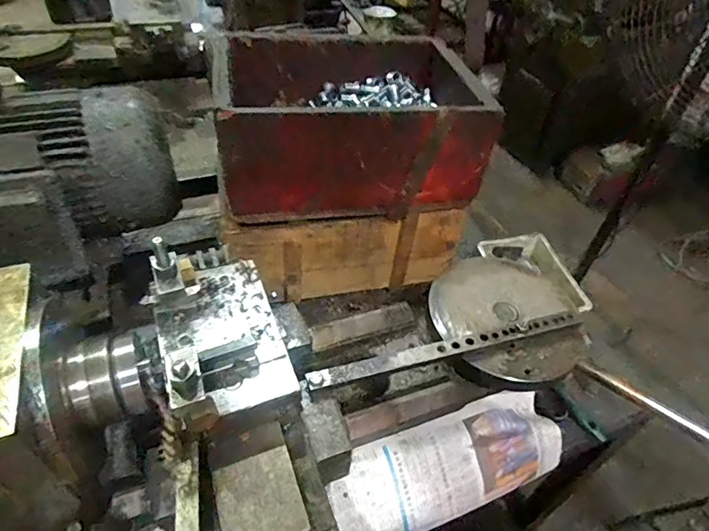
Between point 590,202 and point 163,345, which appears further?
point 590,202

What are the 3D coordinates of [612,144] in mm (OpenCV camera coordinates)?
(1215, -569, 2243)

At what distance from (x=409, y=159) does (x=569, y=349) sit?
0.988 feet

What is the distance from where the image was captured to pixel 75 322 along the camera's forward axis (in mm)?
605

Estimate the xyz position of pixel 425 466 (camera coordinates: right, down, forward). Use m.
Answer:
(0.084, 0.237, 0.562)

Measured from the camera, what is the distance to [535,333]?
1.832 feet

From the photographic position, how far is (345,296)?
30.53 inches

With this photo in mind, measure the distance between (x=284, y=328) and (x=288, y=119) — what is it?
237 millimetres

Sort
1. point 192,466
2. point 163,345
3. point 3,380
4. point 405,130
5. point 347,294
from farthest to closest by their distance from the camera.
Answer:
point 347,294
point 405,130
point 163,345
point 192,466
point 3,380

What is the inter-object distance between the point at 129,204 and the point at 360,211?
0.30m

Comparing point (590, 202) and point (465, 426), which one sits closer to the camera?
point (465, 426)

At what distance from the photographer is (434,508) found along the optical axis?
55.4cm

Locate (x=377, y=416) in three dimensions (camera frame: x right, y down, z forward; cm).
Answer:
(2.4, 16.0, 50.3)

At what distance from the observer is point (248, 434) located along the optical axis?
446mm

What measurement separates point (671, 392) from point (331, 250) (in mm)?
1331

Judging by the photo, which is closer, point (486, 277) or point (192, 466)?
point (192, 466)

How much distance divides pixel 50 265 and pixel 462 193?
21.10 inches

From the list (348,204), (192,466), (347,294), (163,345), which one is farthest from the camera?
(347,294)

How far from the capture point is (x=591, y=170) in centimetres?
224.9

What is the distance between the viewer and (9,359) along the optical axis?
12.91 inches

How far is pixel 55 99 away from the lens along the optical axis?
1.950 ft

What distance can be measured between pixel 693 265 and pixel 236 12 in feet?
6.48

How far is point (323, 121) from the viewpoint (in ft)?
1.81
